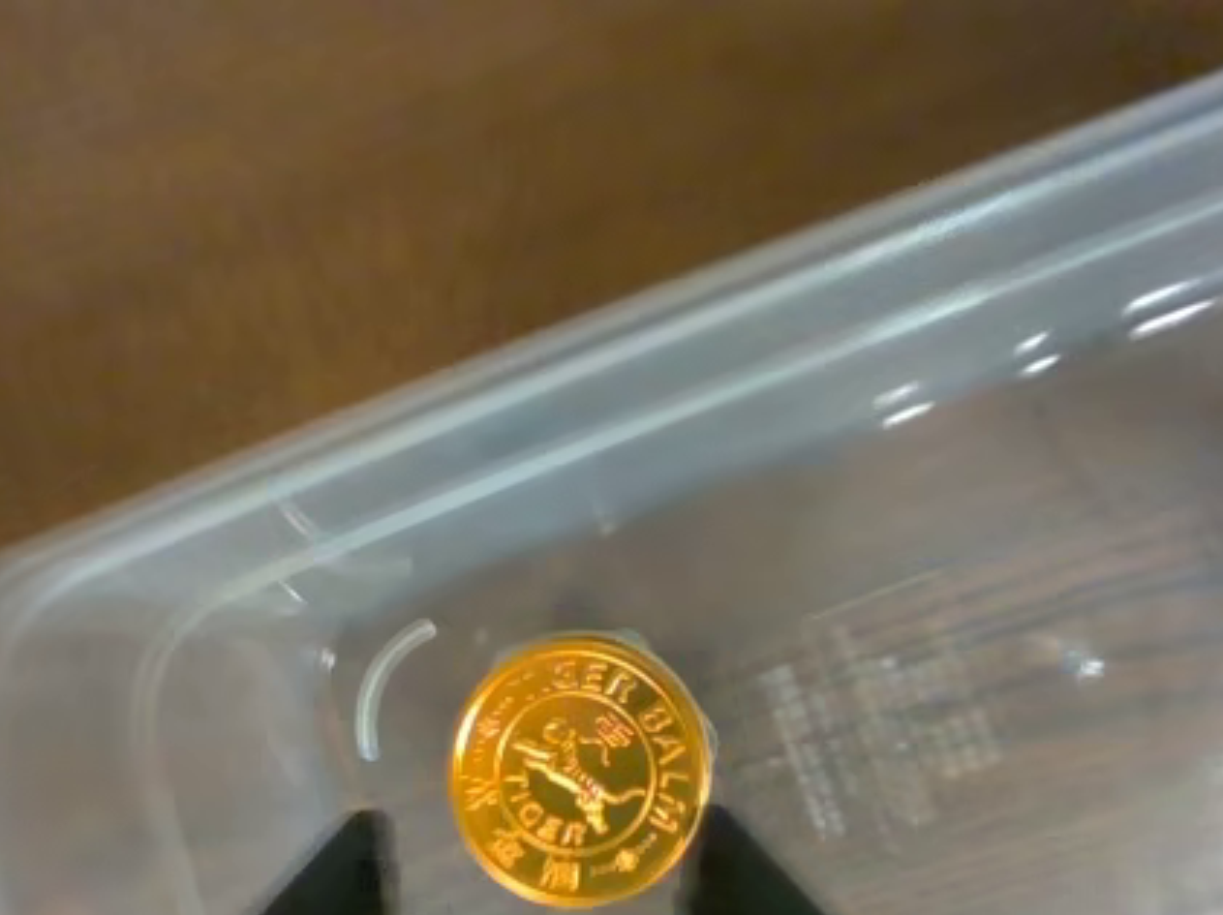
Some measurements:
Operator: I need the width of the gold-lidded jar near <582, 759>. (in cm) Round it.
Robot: about 4 cm
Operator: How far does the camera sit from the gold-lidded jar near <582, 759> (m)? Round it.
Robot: about 0.13 m
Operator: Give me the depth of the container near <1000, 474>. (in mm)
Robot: about 195 mm
